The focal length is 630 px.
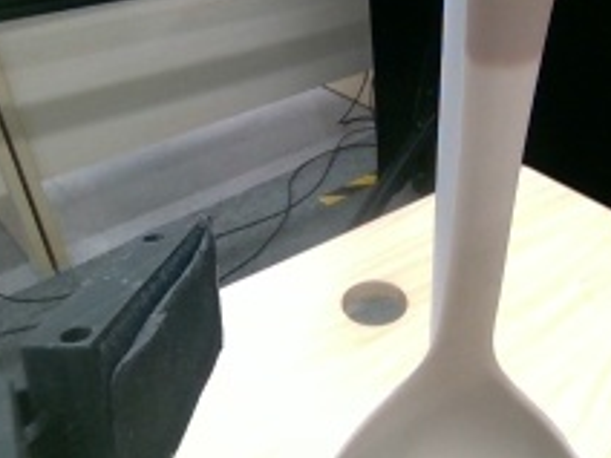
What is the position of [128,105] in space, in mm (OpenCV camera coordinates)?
(-418, -298, 1554)

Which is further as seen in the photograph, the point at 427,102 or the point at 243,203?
the point at 243,203

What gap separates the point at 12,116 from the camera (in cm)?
140.0

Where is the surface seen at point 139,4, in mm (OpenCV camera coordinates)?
(-369, -510, 1456)

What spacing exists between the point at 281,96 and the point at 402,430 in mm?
1725

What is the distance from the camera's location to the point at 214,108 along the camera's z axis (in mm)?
1707

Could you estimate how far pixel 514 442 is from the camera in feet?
0.56

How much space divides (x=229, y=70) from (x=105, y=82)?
1.087 ft

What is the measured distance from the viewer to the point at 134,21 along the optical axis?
1.47 m

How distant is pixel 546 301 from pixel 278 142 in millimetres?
1758

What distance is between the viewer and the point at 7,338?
1454mm

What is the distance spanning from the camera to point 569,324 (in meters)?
0.44

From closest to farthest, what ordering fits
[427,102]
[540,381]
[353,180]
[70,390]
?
[70,390] < [540,381] < [427,102] < [353,180]

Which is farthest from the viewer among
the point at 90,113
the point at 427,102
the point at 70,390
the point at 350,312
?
the point at 90,113

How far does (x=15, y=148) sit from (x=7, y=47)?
0.721 feet

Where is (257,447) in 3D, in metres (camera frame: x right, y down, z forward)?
(-0.027, 0.131, 0.383)

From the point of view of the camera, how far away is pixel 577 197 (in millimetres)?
575

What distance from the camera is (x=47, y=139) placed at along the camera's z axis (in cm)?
147.0

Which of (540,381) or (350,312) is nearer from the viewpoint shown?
(540,381)

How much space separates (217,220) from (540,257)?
1.41m

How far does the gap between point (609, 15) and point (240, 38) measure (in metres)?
0.96

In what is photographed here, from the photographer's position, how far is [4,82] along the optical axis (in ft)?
4.45

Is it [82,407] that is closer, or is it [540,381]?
[82,407]
